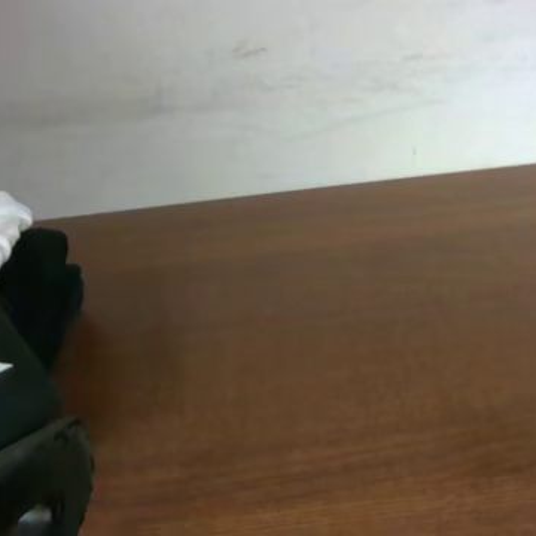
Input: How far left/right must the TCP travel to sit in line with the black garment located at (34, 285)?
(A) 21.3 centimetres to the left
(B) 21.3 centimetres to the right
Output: A
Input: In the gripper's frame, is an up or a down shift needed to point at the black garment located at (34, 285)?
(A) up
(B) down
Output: B
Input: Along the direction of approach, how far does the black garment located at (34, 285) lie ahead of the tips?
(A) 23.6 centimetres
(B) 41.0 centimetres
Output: A
